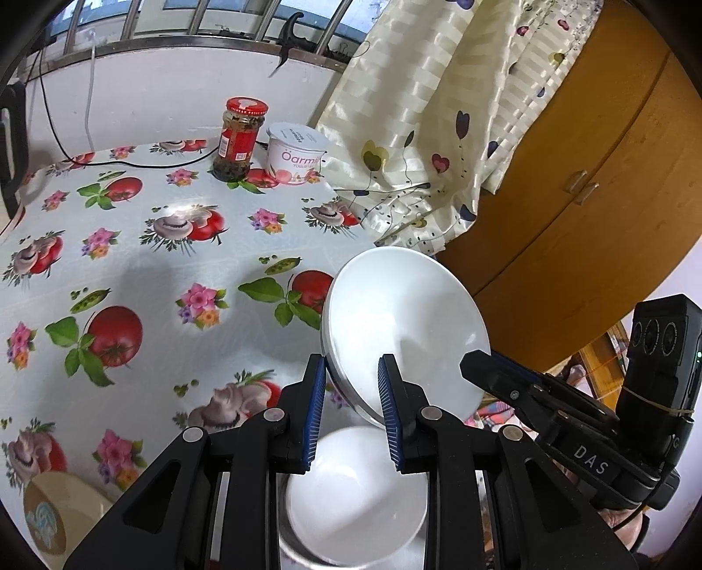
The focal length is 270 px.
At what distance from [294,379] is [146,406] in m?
0.149

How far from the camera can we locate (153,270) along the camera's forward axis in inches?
9.71

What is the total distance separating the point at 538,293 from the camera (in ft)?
2.477

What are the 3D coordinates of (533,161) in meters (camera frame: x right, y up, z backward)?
(0.616, 0.445, -0.664)

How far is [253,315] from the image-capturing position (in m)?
0.276

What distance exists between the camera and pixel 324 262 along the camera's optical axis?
0.368 metres

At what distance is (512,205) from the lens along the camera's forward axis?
30.27 inches

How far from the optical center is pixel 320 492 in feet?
0.570

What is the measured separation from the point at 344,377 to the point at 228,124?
15.10 inches

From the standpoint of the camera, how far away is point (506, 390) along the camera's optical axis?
122mm

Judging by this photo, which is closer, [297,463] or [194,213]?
[297,463]

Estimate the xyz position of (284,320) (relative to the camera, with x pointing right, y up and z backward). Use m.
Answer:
(-0.070, -0.029, -0.289)

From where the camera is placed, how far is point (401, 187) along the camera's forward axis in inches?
22.70

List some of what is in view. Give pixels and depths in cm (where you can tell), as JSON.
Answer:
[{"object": "curtain", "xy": [438, 110], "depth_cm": 49.8}, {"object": "yogurt tub", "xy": [295, 153], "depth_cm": 39.1}, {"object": "red-lidded jar", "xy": [236, 140], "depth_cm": 33.0}, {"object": "beige patterned dish", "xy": [47, 516]}, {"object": "white bowl", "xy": [404, 324], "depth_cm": 17.6}]

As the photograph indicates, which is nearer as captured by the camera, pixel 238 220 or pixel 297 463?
pixel 297 463

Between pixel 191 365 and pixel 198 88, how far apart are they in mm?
518

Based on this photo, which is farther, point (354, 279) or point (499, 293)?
point (499, 293)

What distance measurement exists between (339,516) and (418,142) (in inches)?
27.07
